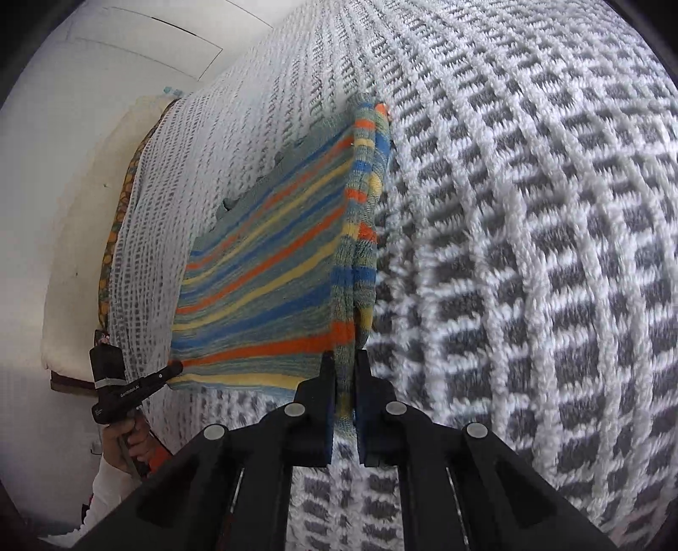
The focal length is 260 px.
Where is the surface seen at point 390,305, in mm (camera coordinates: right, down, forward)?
(30, 9, 163)

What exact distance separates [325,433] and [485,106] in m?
0.22

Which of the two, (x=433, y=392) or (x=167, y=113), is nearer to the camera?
(x=433, y=392)

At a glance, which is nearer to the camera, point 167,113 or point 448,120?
point 448,120

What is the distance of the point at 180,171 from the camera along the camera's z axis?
724mm

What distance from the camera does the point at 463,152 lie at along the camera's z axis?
0.14 m

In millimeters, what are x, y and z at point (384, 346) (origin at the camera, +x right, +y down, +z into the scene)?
(26, 34, 159)

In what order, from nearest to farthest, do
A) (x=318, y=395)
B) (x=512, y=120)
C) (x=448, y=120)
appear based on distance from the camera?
1. (x=318, y=395)
2. (x=512, y=120)
3. (x=448, y=120)

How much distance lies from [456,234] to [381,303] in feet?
0.21

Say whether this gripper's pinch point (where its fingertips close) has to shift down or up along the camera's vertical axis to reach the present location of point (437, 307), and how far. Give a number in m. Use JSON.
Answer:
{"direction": "up", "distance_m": 0.027}

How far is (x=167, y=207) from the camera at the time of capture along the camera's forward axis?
678 mm

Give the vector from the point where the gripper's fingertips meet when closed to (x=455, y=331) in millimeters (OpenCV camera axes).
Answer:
(60, -15, 2)

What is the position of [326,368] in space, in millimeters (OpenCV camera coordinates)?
(-6, 32, 106)

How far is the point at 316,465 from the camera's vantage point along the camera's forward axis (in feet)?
0.22

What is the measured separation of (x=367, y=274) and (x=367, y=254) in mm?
12

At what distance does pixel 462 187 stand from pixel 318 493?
9.37 inches

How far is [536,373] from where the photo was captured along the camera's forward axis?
0.10 m

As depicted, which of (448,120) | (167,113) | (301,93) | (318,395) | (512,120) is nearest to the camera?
(318,395)

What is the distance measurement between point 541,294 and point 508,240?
3.4 cm

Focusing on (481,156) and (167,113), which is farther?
(167,113)

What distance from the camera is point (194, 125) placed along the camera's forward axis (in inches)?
31.34

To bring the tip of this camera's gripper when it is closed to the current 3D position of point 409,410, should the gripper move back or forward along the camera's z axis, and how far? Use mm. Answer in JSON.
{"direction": "back", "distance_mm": 53}

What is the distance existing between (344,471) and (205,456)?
130 mm

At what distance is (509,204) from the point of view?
0.393 feet

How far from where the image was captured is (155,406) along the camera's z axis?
0.47 m

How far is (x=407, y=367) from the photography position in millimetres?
146

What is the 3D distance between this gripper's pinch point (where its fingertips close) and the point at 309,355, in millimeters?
44
